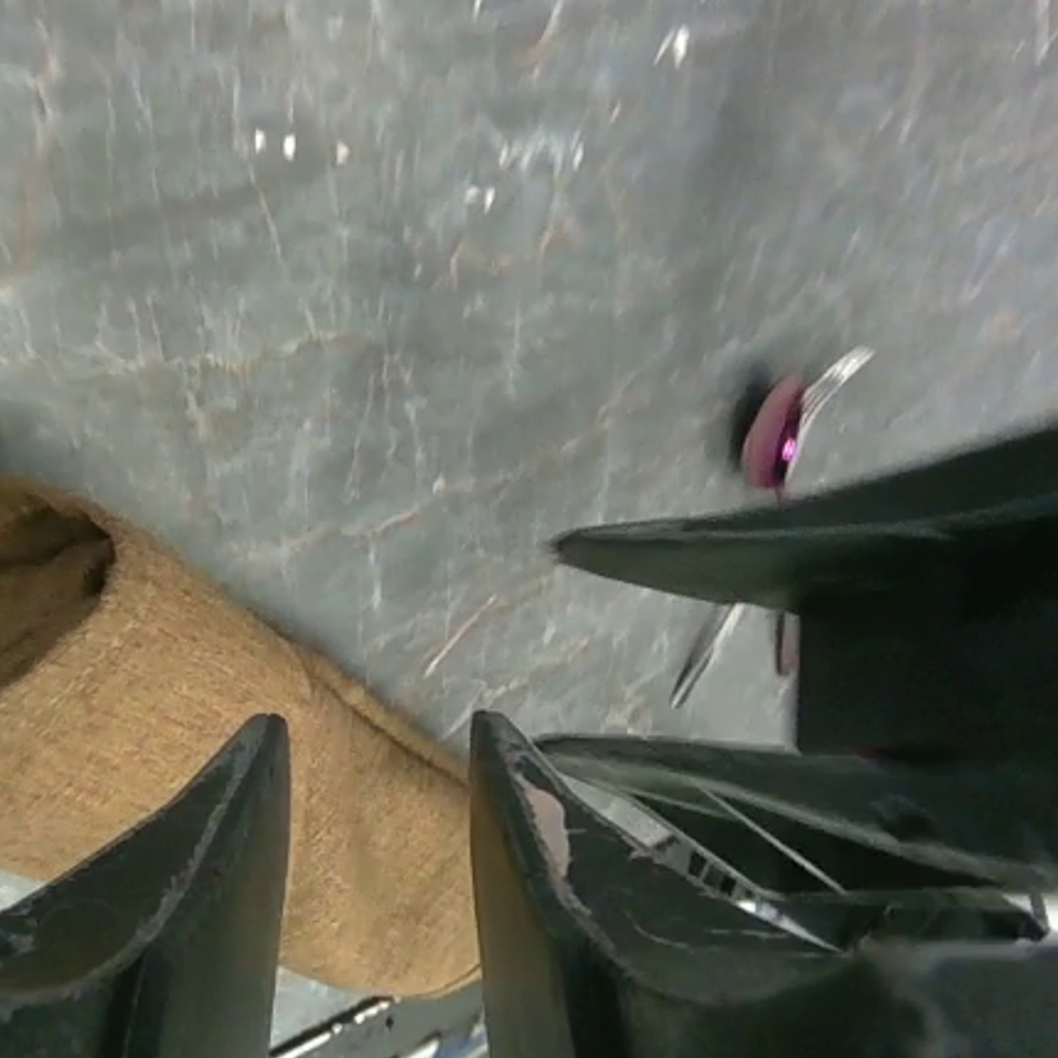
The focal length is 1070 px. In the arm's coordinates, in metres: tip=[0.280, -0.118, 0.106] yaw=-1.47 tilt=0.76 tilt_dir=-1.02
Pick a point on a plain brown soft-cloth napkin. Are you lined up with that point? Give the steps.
Plain brown soft-cloth napkin: at (47, 675)
Going straight down, the gripper lands at: (156, 559)
Gap right in the image ≈ -0.025 m
Gap up in the image ≈ -0.011 m
Image right, in the arm's axes = (cos(yaw), sin(yaw)) = (cos(-1.47), sin(-1.47)) = (0.101, -0.995)
Image up, in the arm's axes = (-sin(yaw), cos(yaw)) = (0.995, 0.101)
Move = gap right · image right + gap up · image up = -0.025 · (0.101, -0.995) + (-0.011) · (0.995, 0.101) = (-0.013, 0.024) m
New position = tip + move = (0.280, -0.118) + (-0.013, 0.024) = (0.267, -0.094) m
Length of the move = √((-0.013)² + 0.024²) = 0.027 m
Lined up (within 0.02 m)? 0.027 ≥ 0.02, so no
